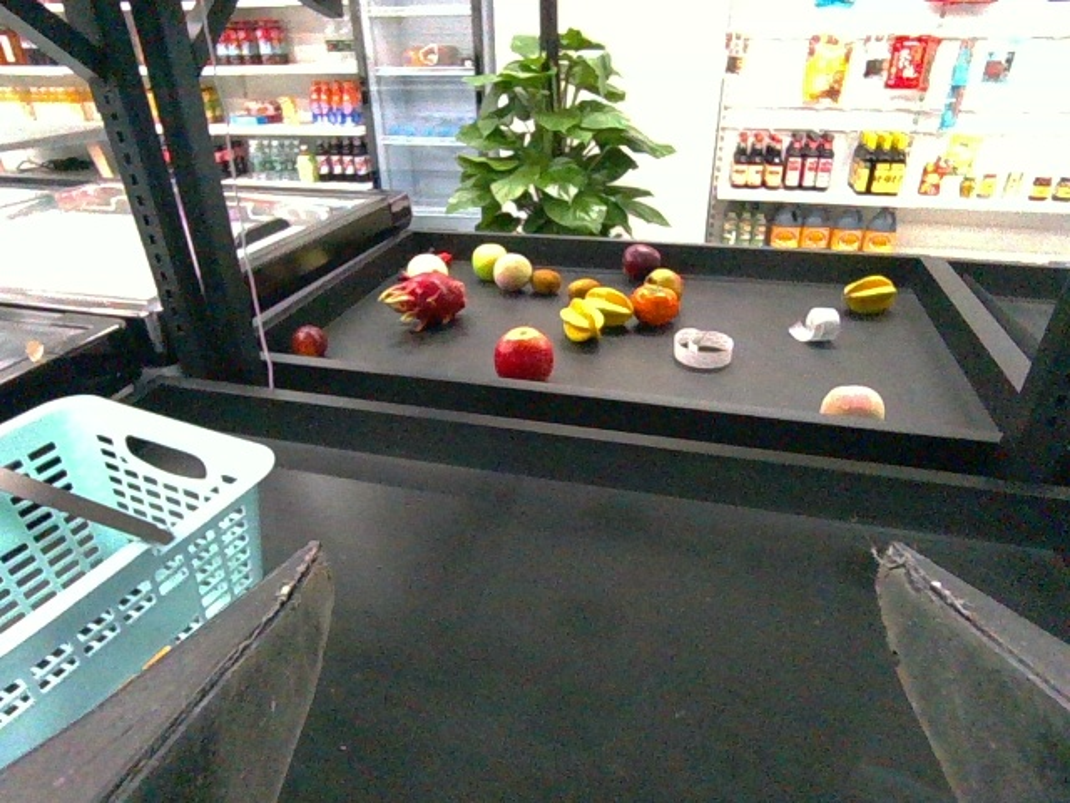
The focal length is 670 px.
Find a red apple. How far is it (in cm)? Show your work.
Location: (525, 350)
Edges: (495, 353), (552, 353)
Span in pixels = 552 − 495 = 57 px
Actual span ≈ 8.7 cm
Depth = focal length × actual span / span in pixels = 670 × 8.7 / 57 = 102.3 cm
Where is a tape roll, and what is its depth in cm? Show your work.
Location: (699, 350)
Edges: (674, 348), (733, 348)
Span in pixels = 733 − 674 = 59 px
Actual span ≈ 9.5 cm
Depth = focal length × actual span / span in pixels = 670 × 9.5 / 59 = 107.9 cm
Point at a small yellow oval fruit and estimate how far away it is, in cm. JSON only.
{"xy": [580, 285], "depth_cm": 128.8}
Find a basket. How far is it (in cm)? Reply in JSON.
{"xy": [94, 598], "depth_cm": 42.0}
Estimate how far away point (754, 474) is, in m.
0.761
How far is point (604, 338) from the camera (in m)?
1.183
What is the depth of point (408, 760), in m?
0.515
